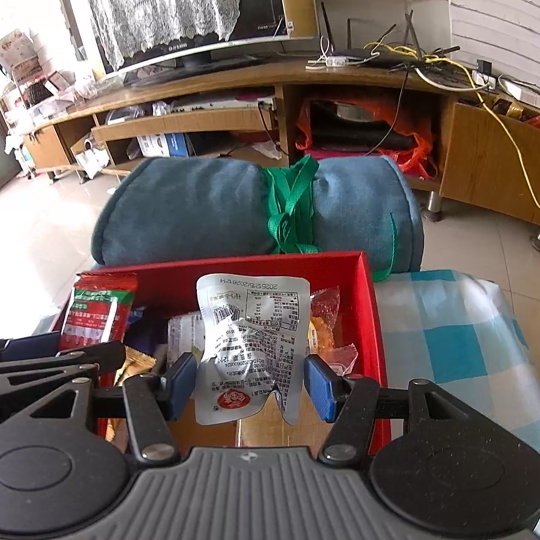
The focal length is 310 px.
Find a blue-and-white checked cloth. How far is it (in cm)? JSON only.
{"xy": [454, 332], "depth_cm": 23.9}
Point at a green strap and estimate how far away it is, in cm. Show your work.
Location: (290, 207)
Opposite edges: (265, 206), (313, 204)
Apparent span = √((313 − 265)² + (206 − 204)²) = 48 px
True span ≈ 5.0 cm
Depth = focal length × true span / apparent span = 310 × 5.0 / 48 = 32.3 cm
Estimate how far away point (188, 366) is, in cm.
12.5
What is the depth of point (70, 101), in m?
1.006
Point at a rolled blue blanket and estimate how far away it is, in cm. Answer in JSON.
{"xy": [204, 207], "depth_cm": 31.3}
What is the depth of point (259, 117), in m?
0.645
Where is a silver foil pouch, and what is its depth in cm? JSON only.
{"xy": [252, 332], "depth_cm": 14.2}
